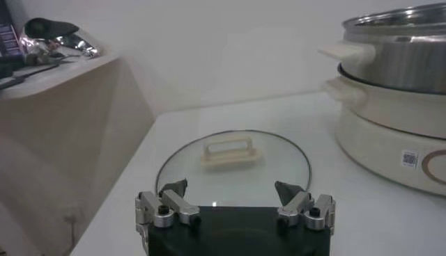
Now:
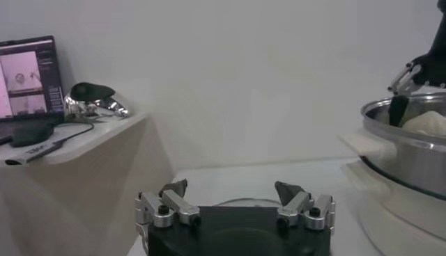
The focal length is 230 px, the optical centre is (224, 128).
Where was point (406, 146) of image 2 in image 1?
[386, 45]
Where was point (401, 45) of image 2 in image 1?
out of view
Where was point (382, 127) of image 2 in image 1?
[363, 31]
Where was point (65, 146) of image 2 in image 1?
[27, 81]
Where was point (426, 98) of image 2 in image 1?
[405, 13]
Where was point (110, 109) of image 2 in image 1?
[77, 49]
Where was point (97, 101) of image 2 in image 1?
[60, 39]
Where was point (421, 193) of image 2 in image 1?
[396, 90]
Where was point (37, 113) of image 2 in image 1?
out of view
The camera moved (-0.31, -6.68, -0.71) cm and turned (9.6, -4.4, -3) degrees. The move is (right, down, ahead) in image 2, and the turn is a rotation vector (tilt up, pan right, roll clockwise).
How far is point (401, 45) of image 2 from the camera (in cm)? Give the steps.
Same point in image 1: out of view, so can't triangulate
Depth by eye ≈ 57.6 cm
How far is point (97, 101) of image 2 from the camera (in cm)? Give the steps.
Same point in image 1: (60, 39)
Lens distortion: small
With the camera's turn undone = (60, 39) rotated by (-9.6, 4.4, 3) degrees = (96, 77)
Shift in y = 77 - 101 = -24 px
Pixels from centre = 77 - 128 = -51 px
Depth = (focal length · move down - pixels from centre · move ahead) / shift = (230 · (-6.68) - (-51) · (-0.71)) / (-24) = (-1536.4 - 36.21) / (-24) = -1572.61 / (-24) = 65.5 cm
